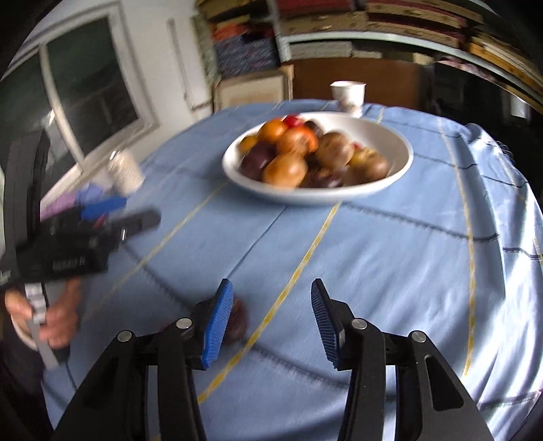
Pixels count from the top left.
Please estimate how far the surface at (331, 184) lies from the surface at (264, 81). Answer in a sentence. Measured point to point, the surface at (331, 184) and the surface at (264, 81) are 1336 mm apart.
How far back from the lens is the surface at (331, 184)? Answer in a sentence. The estimated depth of the surface at (331, 184) from the camera is 196 mm.
Camera-to-surface at (378, 193) range? Answer in a sentence. As far as I can tell, the surface at (378, 193) is 216 mm from the camera.
How much farther into the scene does the surface at (264, 81) lie than the surface at (410, 171)? Answer in a sentence. The offset in depth of the surface at (264, 81) relative to the surface at (410, 171) is 894 mm.
